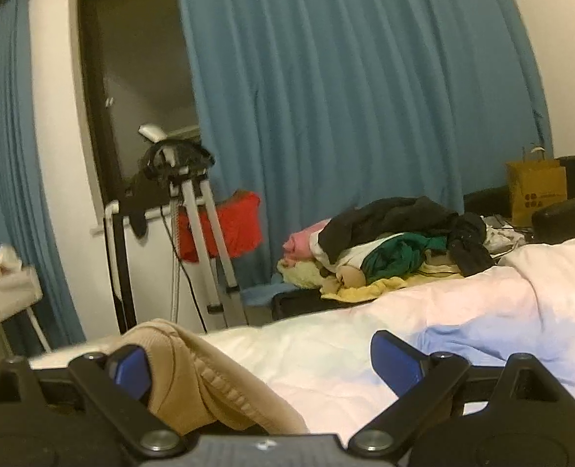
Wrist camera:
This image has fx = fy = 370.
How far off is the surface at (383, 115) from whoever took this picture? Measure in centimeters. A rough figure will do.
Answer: 150 centimeters.
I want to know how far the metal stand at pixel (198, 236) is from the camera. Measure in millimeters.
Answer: 1047 millimeters.
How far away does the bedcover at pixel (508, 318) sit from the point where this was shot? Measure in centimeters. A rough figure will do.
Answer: 42 centimeters.
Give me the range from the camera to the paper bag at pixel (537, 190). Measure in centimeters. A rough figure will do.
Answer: 126 centimeters.
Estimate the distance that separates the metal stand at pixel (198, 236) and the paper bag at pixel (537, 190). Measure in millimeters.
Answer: 1341 millimeters.
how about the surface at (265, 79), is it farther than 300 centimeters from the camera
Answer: No.
